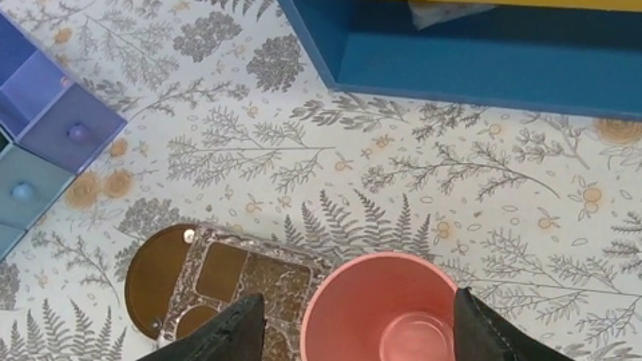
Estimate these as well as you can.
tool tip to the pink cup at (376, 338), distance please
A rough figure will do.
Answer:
237 mm
